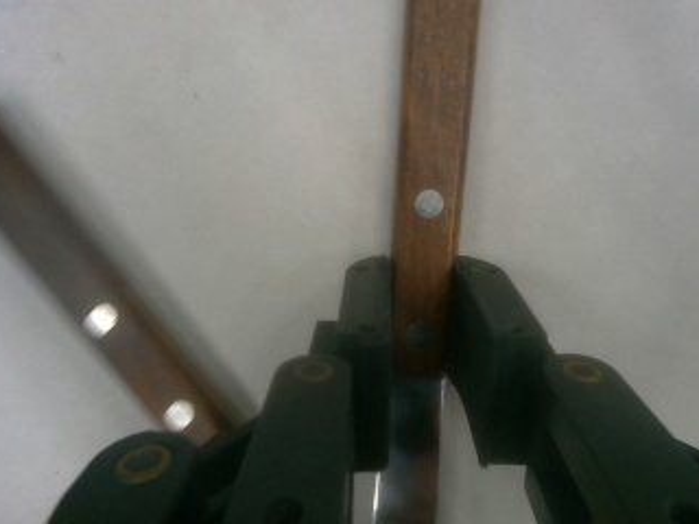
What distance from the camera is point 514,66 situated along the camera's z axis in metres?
0.106

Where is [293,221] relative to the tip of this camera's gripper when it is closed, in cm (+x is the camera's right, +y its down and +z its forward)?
(-2.9, -1.6, 0.1)

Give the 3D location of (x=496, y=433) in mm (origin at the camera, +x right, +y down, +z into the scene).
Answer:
(22, 26, 70)

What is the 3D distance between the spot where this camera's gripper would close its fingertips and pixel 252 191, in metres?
0.045

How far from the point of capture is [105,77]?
0.379 ft

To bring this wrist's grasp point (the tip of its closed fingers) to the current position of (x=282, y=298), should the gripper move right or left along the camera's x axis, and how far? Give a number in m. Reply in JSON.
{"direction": "left", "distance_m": 0.032}

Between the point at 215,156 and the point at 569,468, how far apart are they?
96 mm

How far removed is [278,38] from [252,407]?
87mm

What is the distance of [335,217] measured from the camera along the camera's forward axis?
0.111 meters

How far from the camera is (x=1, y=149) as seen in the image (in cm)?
11.7

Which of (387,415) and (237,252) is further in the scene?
(237,252)

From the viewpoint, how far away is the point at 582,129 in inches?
4.13

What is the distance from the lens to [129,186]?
116mm

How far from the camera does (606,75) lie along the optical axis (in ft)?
0.341

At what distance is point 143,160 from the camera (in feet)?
0.378

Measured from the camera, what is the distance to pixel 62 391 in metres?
0.119

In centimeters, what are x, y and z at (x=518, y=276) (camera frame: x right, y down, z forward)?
(3.9, 0.3, 10.8)

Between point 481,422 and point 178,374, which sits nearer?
point 481,422

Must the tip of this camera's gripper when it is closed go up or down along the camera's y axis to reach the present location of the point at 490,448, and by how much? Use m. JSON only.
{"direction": "down", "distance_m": 0.022}

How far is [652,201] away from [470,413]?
6.8cm

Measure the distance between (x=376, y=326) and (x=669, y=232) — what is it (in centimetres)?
7.8

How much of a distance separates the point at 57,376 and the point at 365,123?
96 millimetres

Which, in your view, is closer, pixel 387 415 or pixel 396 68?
pixel 387 415

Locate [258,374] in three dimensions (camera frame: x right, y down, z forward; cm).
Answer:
(-2.1, 2.7, 11.5)

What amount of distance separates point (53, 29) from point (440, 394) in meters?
0.121
